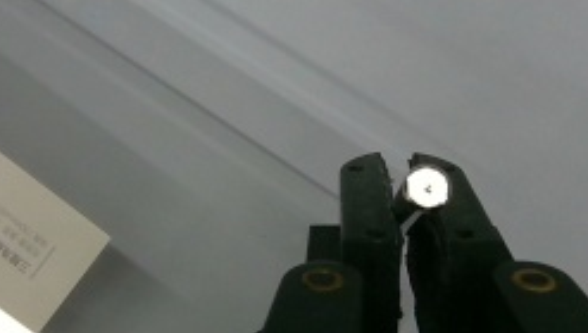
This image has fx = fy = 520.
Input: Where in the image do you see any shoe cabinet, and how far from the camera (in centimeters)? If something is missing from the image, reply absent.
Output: absent
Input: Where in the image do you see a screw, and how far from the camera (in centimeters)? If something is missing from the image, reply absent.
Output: (427, 189), 8.6cm
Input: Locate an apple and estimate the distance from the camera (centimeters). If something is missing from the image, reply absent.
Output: absent
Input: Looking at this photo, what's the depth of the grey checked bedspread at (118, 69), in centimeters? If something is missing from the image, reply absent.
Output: absent
